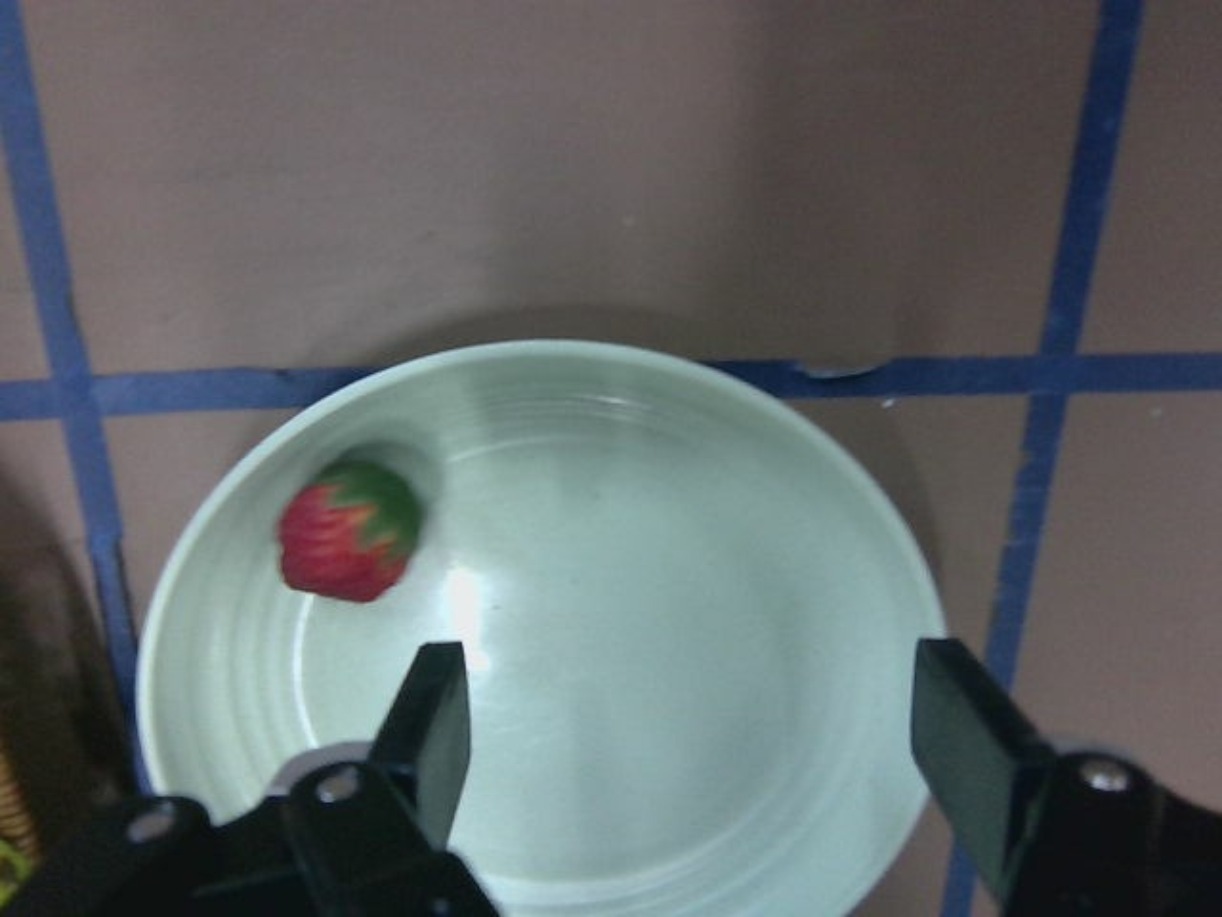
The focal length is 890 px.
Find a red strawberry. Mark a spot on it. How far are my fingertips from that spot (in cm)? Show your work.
Where the fingertips would meet: pixel (691, 671), depth: about 15.9 cm
Red strawberry: pixel (350, 530), depth: about 19.9 cm
Forward = object depth - fingertip depth = 19.9 - 15.9 = 4.0 cm
Right of the fingertips: about -7.3 cm
Down from the fingertips: about -2.2 cm
Total distance = sqrt(forward^2 + right^2 + down^2) = sqrt(4.0^2 + (-7.3)^2 + (-2.2)^2) = 8.6 cm
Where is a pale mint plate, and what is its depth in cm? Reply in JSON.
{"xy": [684, 597], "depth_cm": 23.1}
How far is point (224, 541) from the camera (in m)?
0.21
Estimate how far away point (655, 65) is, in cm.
19.1
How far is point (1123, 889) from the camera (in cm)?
7.9
